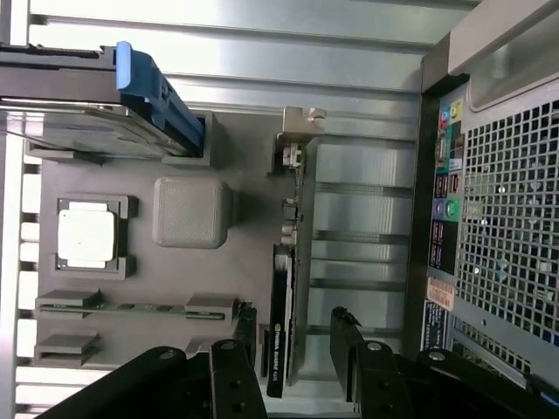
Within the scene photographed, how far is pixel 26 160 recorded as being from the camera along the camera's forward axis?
0.911ft

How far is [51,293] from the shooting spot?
0.263 meters

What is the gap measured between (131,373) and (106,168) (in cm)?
22.3

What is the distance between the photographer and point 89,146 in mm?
214

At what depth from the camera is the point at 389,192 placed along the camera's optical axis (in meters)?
0.287

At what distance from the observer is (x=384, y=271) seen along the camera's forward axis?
289 mm

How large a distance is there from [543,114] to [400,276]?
6.41 inches

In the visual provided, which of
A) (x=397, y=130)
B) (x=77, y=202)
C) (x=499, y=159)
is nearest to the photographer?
(x=499, y=159)

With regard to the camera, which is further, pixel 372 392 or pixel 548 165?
pixel 548 165

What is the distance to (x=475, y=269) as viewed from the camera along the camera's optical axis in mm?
211

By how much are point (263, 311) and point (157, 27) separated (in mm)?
248

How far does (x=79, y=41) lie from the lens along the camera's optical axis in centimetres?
27.8

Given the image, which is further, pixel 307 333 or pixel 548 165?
pixel 307 333

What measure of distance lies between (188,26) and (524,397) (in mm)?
309

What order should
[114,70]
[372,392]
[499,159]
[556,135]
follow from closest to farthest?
[372,392] → [114,70] → [556,135] → [499,159]

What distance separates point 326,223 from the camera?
11.30 inches

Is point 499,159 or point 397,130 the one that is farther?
point 397,130

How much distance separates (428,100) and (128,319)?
29.4 cm

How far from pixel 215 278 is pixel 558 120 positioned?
238mm

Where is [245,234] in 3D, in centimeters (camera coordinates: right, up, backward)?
(-2.7, -1.7, -27.8)

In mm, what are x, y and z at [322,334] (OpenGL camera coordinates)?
(37, -102, -290)

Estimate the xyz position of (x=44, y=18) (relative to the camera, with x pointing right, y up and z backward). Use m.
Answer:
(-0.192, 0.159, -0.278)

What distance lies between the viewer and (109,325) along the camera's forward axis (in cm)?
27.6
